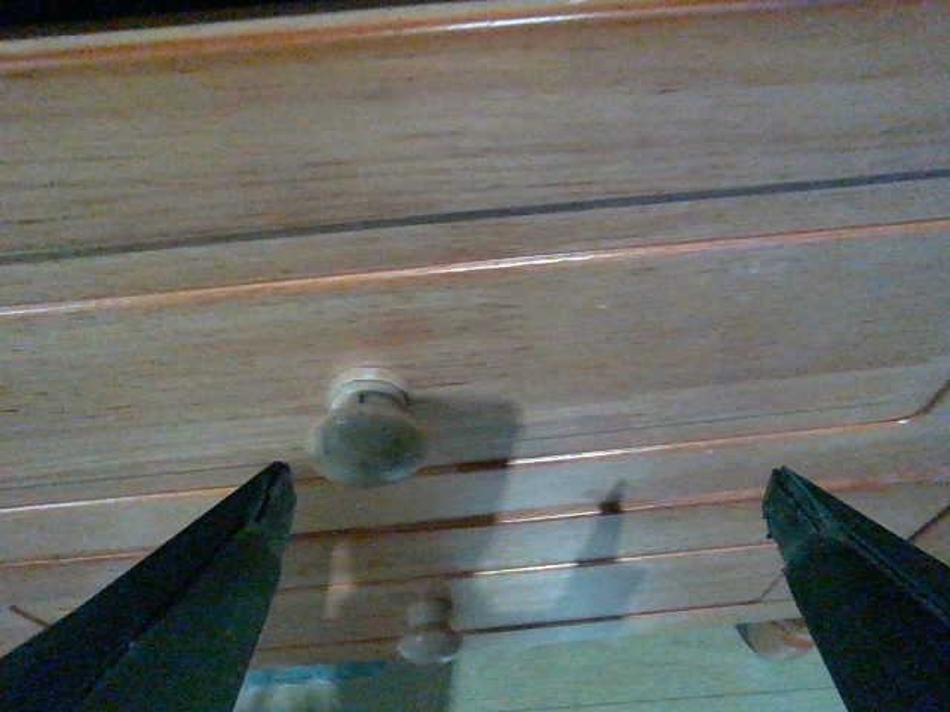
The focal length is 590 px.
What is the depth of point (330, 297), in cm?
10.1
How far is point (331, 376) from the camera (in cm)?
11.7
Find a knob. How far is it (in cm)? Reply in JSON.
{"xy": [367, 444], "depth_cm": 11.4}
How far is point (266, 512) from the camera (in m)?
0.09
